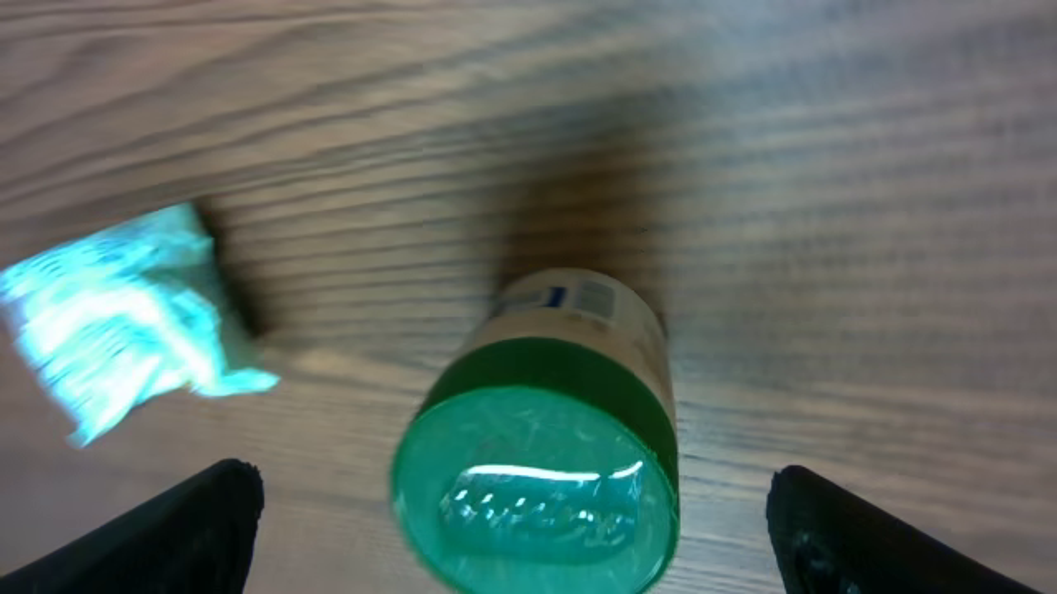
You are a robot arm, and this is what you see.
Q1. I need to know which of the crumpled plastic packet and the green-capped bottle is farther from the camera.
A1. crumpled plastic packet

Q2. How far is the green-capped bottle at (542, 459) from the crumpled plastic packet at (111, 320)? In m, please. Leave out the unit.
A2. 0.172

